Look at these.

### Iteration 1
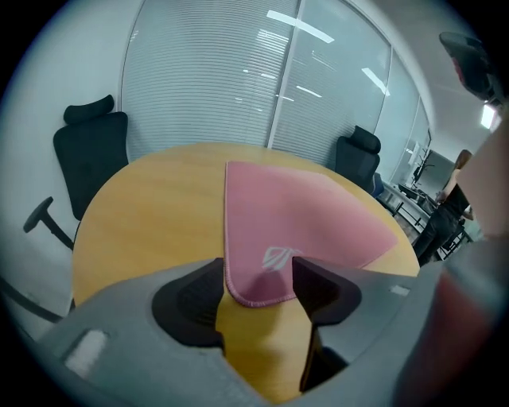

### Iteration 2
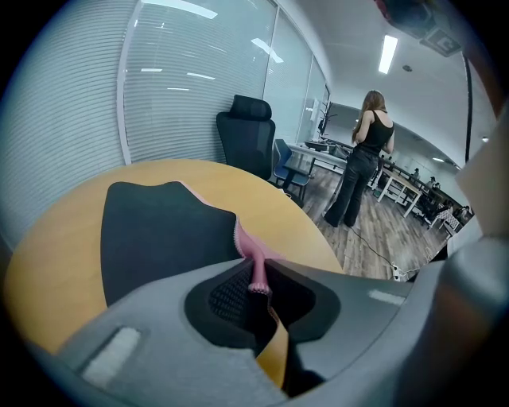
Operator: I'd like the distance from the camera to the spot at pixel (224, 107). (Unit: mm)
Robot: 754
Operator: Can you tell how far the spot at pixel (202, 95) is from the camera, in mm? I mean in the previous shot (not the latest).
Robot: 550
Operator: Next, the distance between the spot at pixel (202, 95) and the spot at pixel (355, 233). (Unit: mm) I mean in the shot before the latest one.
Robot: 951
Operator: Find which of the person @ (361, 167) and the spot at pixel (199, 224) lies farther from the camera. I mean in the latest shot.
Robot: person @ (361, 167)
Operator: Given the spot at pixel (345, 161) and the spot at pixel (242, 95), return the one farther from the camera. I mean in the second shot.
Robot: spot at pixel (345, 161)
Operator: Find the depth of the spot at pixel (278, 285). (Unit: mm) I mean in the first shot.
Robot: 108
